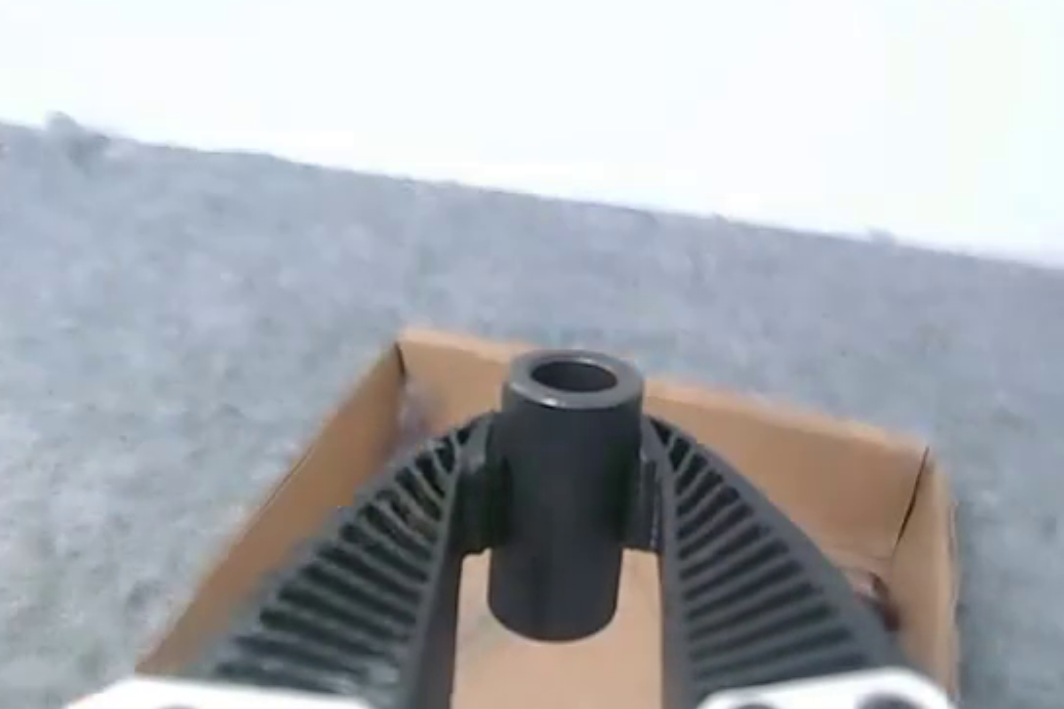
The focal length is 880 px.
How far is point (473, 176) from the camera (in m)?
0.401
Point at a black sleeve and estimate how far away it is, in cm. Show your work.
Location: (561, 551)
Edges: (561, 640), (577, 351)
Span in the image = √((577 − 561)² + (640 − 351)²) = 289 px
True span ≈ 3.9 cm
Depth = focal length × true span / span in the image = 880 × 3.9 / 289 = 11.9 cm
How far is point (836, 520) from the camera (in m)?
0.246
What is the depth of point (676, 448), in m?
0.112
